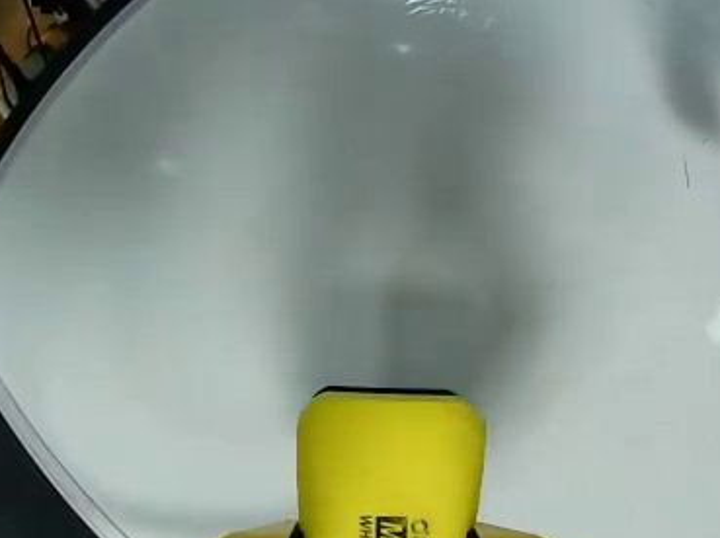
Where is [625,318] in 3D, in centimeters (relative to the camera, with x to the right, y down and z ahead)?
(11.6, 1.7, 15.2)

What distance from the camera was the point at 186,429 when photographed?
15.8 centimetres

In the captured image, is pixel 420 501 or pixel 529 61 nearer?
pixel 420 501

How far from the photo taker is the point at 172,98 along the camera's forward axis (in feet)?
0.594

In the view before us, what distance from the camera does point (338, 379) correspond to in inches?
6.18

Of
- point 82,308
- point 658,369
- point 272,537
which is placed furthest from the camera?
point 82,308

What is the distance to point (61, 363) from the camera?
0.546ft

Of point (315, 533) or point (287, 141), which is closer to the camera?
point (315, 533)

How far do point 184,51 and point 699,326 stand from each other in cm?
29.5

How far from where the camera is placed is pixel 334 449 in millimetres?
89

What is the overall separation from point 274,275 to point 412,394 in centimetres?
8.8

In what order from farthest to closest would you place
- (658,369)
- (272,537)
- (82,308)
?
(82,308) → (658,369) → (272,537)

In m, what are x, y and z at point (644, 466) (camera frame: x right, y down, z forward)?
(0.134, 0.086, 0.142)

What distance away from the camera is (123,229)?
0.567ft

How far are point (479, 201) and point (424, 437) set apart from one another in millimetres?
105

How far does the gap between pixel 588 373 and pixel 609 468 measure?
0.048m

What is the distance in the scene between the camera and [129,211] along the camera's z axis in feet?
0.570

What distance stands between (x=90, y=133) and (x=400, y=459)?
0.222m

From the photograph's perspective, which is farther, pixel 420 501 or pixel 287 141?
pixel 287 141

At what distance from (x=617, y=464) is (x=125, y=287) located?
24.0cm

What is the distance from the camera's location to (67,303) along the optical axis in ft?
0.559

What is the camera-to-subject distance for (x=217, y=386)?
6.28 inches

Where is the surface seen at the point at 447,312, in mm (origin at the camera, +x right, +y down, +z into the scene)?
(34, 17, 158)
